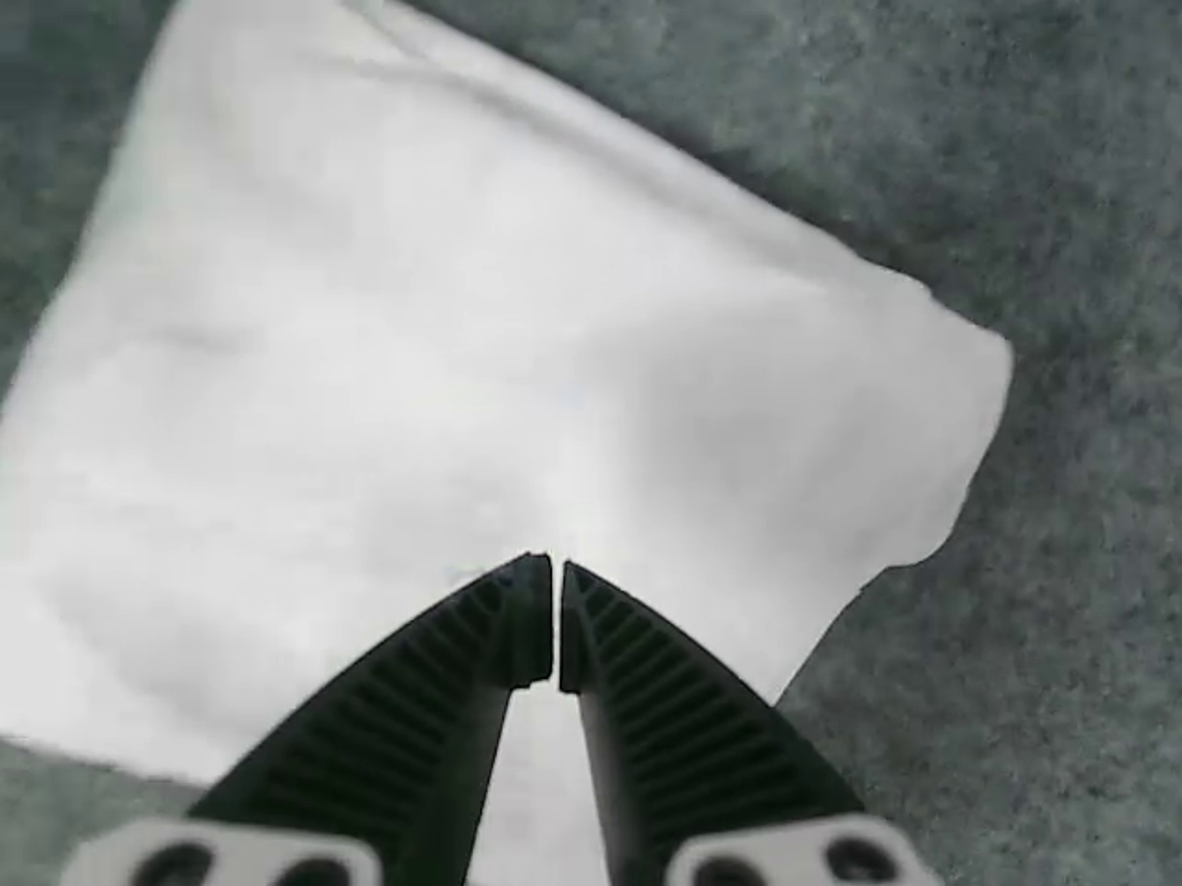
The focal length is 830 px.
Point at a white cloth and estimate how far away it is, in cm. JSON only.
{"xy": [403, 322], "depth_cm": 17.4}
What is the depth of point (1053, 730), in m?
0.213
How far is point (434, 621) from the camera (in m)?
0.113
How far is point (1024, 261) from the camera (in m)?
0.190
